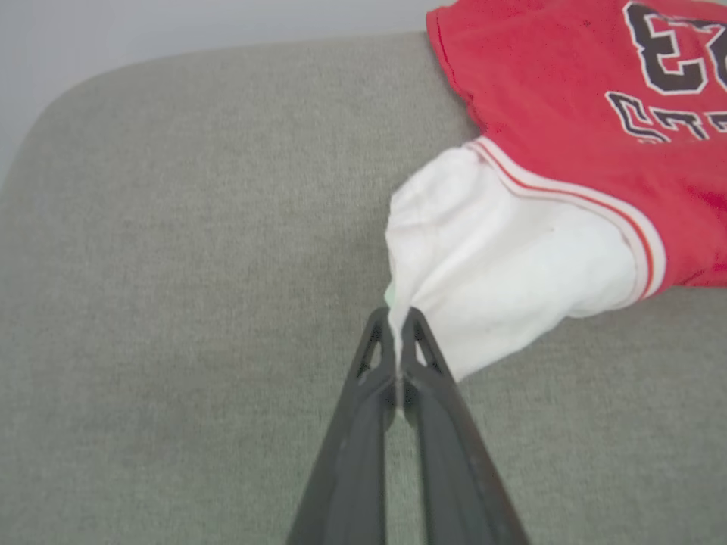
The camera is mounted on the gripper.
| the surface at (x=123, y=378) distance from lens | 20.1 centimeters |
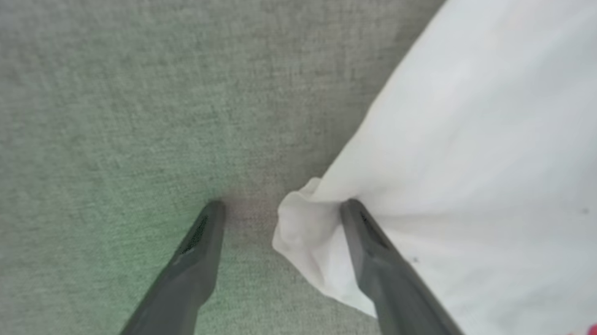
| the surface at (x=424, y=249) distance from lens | 11.1 centimeters |
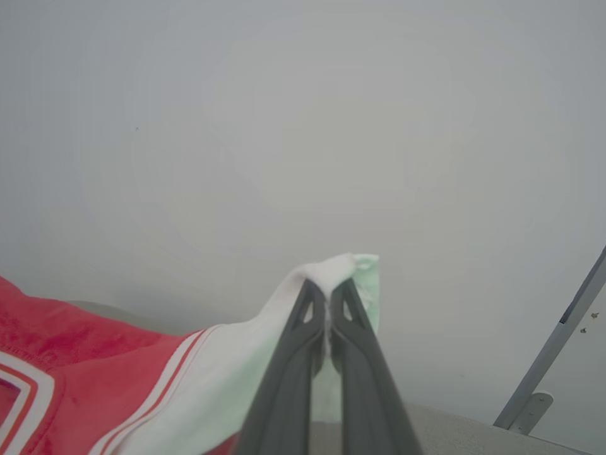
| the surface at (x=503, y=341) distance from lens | 53.4 centimeters |
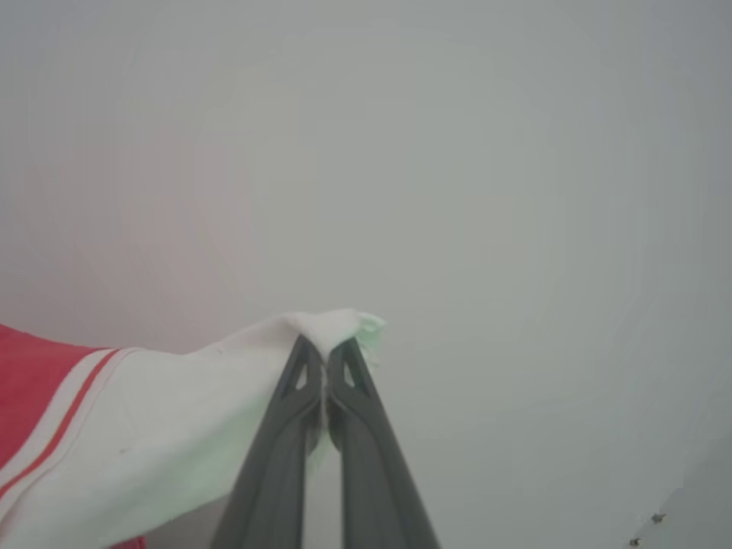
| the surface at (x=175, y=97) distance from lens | 25.1 centimeters |
